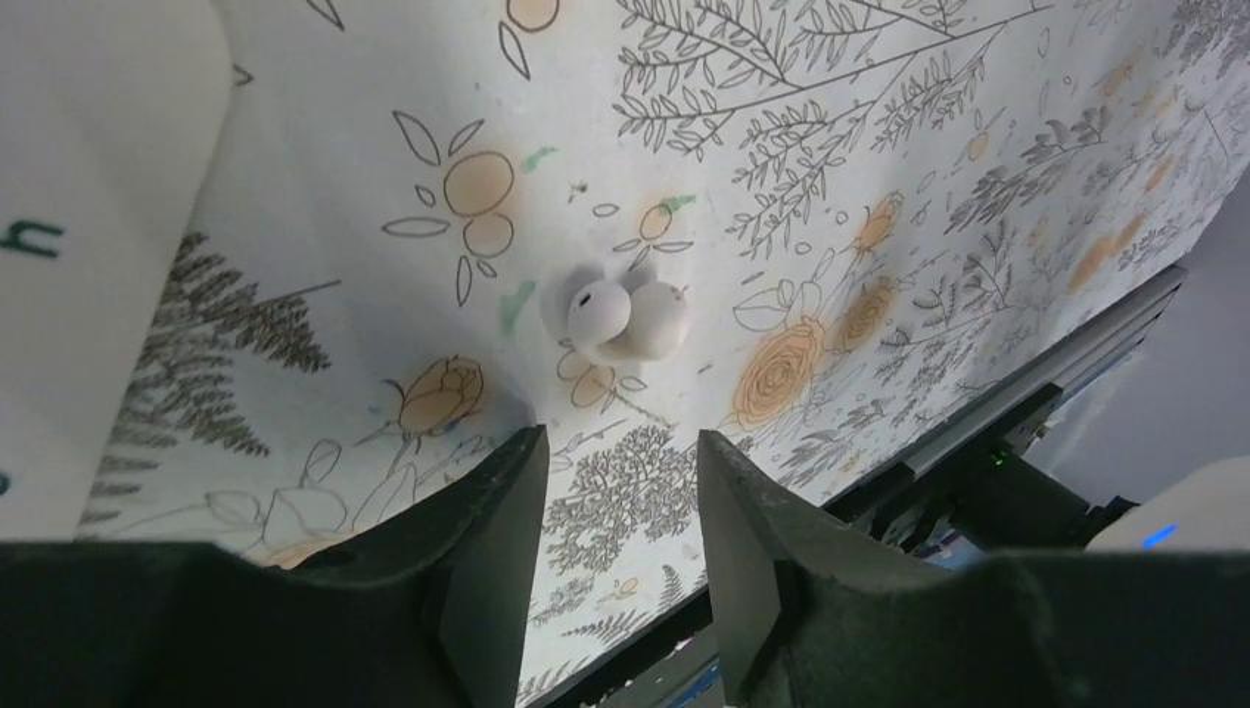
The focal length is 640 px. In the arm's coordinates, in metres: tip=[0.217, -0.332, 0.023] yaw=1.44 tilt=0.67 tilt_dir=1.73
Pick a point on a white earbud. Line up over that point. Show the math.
White earbud: pixel (627, 325)
Spot straight below the gripper: (587, 409)
Error right in the picture ~ 0.009 m
Error up in the picture ~ 0.025 m
Picture right, in the arm's axes = (cos(yaw), sin(yaw)) = (cos(1.44), sin(1.44)) = (0.130, 0.991)
Picture up, in the arm's axes = (-sin(yaw), cos(yaw)) = (-0.991, 0.130)
Move = error right * picture right + error up * picture up = 0.009 * (0.130, 0.991) + 0.025 * (-0.991, 0.130) = (-0.024, 0.012) m
New position = tip + move = (0.217, -0.332) + (-0.024, 0.012) = (0.193, -0.320) m
Length of the move = sqrt((-0.024)**2 + 0.012**2) = 0.027 m
Already lined up (within 0.02 m)? 0.027 >= 0.02, so no
